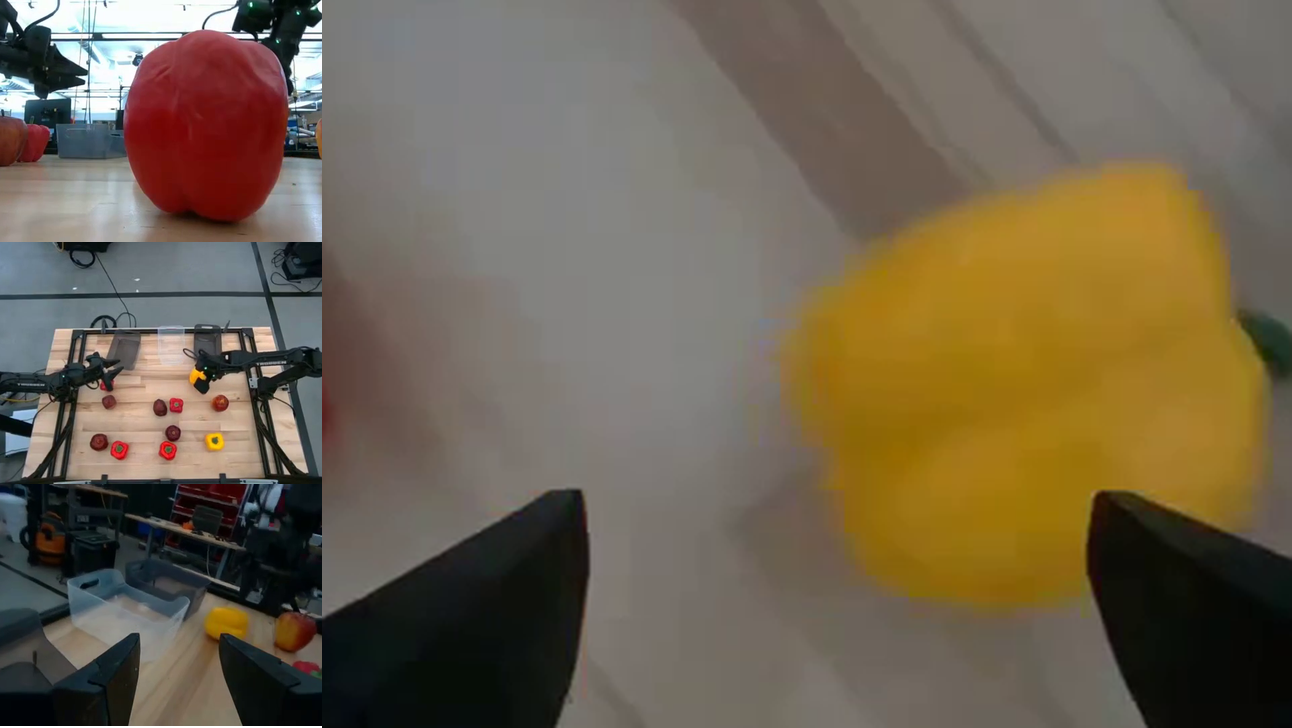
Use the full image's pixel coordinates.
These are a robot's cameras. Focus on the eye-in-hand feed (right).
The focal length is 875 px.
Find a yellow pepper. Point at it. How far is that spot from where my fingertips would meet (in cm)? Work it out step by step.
Where the fingertips would meet: pixel (852, 526), depth ≈ 10.9 cm
Yellow pepper: pixel (1028, 386), depth ≈ 14.6 cm
Ahead = object depth - fingertip depth = 14.6 - 10.9 = 3.7 cm
Right of the fingertips ≈ 3.3 cm
Down from the fingertips ≈ -1.7 cm
Distance = √(ahead² + right² + down²) = √(3.7² + 3.3² + (-1.7)²) = 5.2 cm
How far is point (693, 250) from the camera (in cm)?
21.5
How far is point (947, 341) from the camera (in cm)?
14.4
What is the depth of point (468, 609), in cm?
7.3
